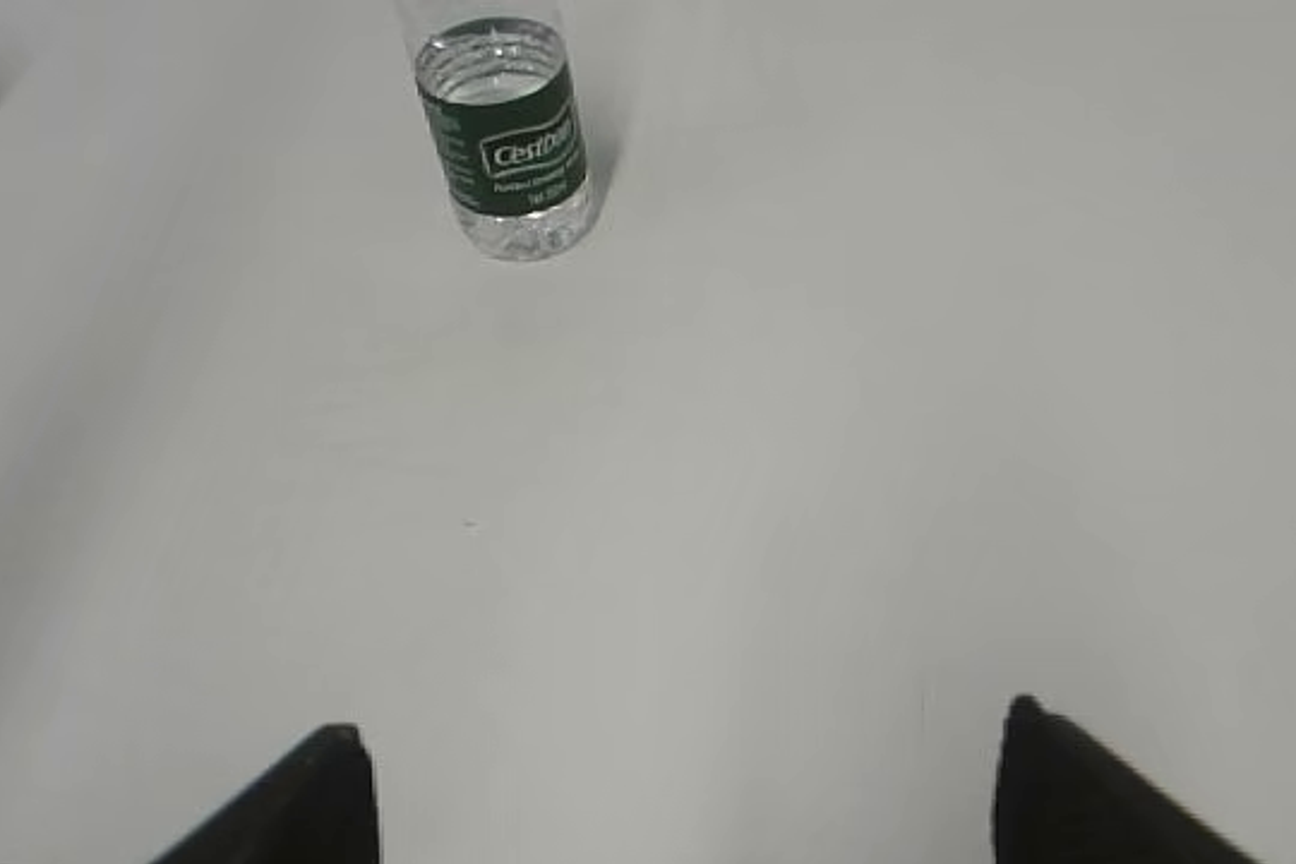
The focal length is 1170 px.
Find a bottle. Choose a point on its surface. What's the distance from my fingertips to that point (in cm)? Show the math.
Where the fingertips would meet: at (685, 781), depth: about 12.1 cm
Bottle: at (500, 133), depth: about 44.4 cm
Ahead = object depth - fingertip depth = 44.4 - 12.1 = 32.3 cm
Right of the fingertips: about -7.3 cm
Down from the fingertips: about -17.6 cm
Total distance = sqrt(ahead^2 + right^2 + down^2) = sqrt(32.3^2 + (-7.3)^2 + (-17.6)^2) = 37.5 cm
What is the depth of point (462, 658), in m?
0.386
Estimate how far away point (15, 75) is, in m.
0.599
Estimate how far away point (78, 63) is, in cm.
60.1
